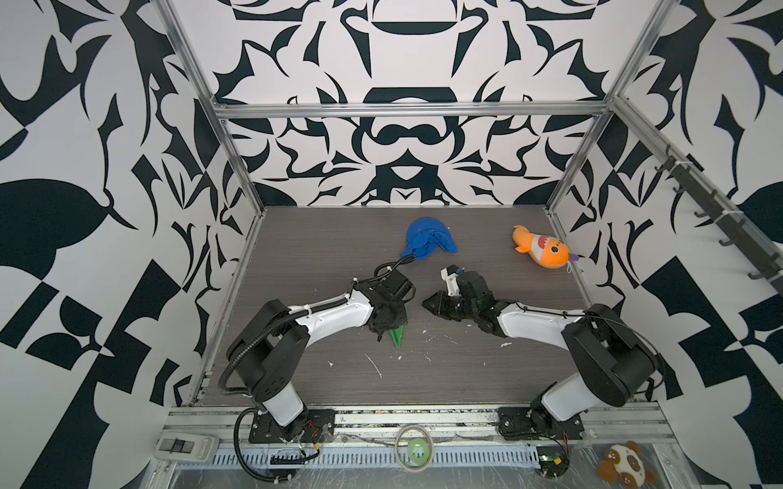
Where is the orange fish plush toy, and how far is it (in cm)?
(549, 252), 99.8 cm
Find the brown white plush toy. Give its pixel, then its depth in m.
(624, 464), 0.679 m
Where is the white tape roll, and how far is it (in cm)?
(396, 454), 70.3 cm
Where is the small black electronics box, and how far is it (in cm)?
(554, 461), 71.8 cm
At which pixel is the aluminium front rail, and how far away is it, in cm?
(186, 427), 76.4 cm
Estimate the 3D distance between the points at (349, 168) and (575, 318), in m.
0.890
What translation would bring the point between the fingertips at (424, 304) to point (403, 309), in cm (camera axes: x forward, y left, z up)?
-9.7, 6.6, 0.8
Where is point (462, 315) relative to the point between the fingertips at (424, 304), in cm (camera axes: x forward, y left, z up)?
-12.6, -8.4, -0.2
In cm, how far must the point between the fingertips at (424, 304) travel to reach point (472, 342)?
17.4
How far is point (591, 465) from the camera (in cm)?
70.7
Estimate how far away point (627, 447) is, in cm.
70.7
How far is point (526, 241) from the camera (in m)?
1.089
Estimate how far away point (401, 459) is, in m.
0.714
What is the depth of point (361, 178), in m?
1.179
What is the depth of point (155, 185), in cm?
73.3
